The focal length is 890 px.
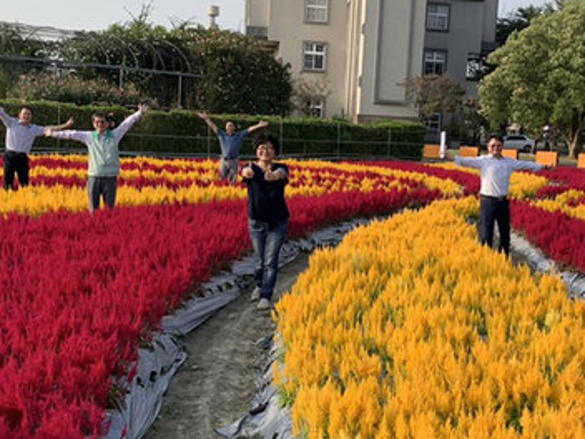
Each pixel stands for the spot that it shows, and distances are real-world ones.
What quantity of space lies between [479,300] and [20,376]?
4368mm

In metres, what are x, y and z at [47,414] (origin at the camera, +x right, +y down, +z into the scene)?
(-1.29, 1.03, 4.77)

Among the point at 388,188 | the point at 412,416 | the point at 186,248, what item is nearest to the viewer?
the point at 412,416

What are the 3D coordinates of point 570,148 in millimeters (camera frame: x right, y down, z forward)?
(16058, -4073, 50974)

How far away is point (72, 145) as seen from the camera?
2916 centimetres

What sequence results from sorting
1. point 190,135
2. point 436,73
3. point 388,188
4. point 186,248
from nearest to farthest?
point 186,248 < point 388,188 < point 190,135 < point 436,73

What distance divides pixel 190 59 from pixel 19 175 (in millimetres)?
26822

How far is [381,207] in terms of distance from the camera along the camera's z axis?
18.4 m

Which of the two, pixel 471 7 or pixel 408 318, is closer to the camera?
pixel 408 318

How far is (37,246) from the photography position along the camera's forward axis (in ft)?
31.4

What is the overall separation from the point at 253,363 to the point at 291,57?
4683 cm

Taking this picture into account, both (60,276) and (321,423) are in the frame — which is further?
(60,276)

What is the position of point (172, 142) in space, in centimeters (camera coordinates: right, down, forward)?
(-409, -262, 3109)

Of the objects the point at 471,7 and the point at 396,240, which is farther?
the point at 471,7

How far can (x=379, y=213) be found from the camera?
18393 mm

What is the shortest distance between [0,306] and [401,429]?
345cm

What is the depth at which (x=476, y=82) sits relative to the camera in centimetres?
6058

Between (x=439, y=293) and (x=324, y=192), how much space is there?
9747 mm

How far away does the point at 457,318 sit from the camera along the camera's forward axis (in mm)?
7089

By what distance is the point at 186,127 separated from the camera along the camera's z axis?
31498 mm

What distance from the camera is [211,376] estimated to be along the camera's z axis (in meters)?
7.44

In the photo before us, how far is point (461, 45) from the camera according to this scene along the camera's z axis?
5868cm

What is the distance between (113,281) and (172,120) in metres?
24.0
